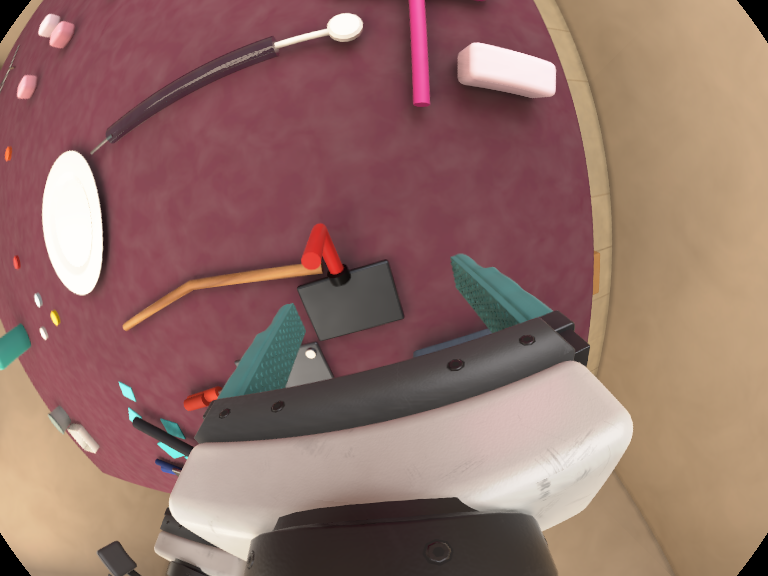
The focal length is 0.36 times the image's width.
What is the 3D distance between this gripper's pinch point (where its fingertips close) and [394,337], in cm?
23.1

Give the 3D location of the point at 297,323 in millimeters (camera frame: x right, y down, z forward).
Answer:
(-58, 24, 178)

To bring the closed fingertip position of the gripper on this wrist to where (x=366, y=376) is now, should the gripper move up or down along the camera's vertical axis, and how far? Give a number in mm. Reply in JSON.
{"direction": "down", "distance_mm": 19}

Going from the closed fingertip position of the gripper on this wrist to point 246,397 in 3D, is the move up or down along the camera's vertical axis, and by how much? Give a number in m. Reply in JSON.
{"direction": "down", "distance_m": 0.030}

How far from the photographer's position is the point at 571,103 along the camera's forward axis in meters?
0.282

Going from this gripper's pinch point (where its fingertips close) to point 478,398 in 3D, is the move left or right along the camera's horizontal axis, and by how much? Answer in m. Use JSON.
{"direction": "right", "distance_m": 0.027}

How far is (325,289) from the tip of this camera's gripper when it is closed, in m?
0.188

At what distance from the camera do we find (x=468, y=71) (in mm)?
231

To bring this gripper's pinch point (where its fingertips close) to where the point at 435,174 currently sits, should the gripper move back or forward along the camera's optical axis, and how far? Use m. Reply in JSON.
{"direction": "forward", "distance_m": 0.137}

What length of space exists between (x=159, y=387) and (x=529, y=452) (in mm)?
676

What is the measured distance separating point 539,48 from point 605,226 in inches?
50.73

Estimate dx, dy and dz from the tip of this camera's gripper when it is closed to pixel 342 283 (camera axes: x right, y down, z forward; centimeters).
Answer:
(-4.5, -1.1, 15.2)

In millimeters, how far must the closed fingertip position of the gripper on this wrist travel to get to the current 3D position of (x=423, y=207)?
195

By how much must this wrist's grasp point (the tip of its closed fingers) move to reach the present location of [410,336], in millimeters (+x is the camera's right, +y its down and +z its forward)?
(46, 67, 220)

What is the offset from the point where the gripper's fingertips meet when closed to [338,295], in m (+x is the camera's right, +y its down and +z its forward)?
(-0.055, 0.005, 0.178)

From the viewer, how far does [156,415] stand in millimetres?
466

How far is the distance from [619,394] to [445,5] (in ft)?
6.863

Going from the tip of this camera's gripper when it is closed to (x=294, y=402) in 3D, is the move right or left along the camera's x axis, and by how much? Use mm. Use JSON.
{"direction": "left", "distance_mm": 19}

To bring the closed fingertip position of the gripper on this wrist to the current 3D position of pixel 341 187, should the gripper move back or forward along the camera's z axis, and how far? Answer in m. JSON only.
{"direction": "forward", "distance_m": 0.138}

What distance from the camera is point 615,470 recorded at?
1205mm
